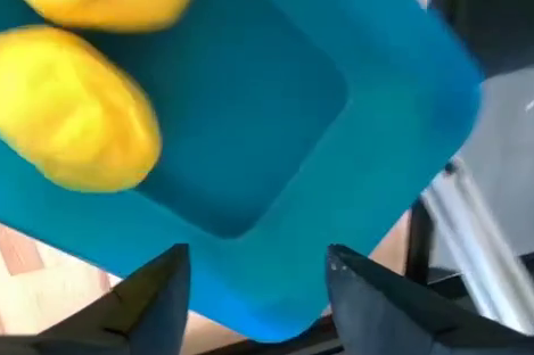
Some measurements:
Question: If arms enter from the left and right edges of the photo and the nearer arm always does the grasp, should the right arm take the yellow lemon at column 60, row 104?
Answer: no

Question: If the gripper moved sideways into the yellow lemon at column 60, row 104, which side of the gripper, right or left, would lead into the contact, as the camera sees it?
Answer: left

